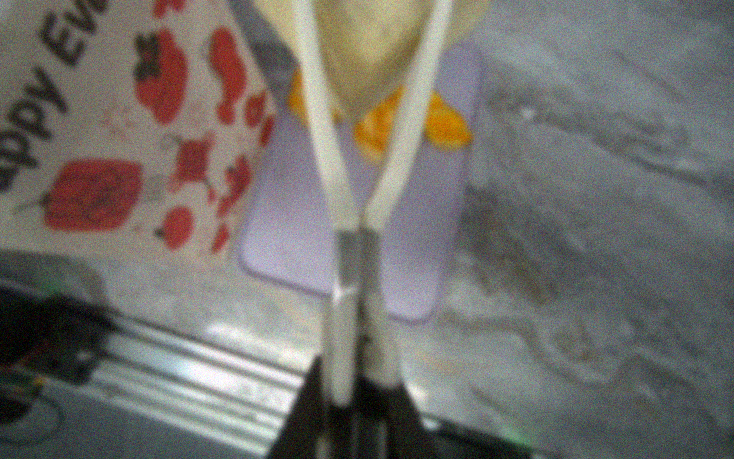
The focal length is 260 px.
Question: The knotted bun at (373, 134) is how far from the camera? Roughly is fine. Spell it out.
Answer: Thirty-two centimetres.

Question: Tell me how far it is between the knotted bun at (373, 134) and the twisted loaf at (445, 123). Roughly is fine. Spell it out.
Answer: Ten centimetres.

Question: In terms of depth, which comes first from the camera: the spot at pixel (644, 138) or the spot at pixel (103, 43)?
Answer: The spot at pixel (103, 43).

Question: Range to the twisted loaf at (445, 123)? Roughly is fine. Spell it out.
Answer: Thirty-four centimetres.

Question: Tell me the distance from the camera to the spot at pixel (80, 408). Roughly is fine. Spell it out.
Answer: Thirty-one centimetres.

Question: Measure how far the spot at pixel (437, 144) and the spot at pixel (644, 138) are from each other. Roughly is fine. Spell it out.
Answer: Thirty centimetres.

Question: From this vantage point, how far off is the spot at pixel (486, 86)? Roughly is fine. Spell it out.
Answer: Thirty-eight centimetres.

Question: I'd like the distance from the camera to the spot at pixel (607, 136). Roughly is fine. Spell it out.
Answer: Thirty-seven centimetres.

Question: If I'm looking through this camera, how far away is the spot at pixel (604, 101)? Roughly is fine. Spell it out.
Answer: Thirty-eight centimetres.

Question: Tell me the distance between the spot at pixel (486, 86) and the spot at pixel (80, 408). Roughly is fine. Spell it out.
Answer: Sixty-six centimetres.

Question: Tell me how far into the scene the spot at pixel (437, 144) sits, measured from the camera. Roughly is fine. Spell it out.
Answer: Thirty-five centimetres.

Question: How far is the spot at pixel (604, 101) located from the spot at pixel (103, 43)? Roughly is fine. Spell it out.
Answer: Fifty-six centimetres.

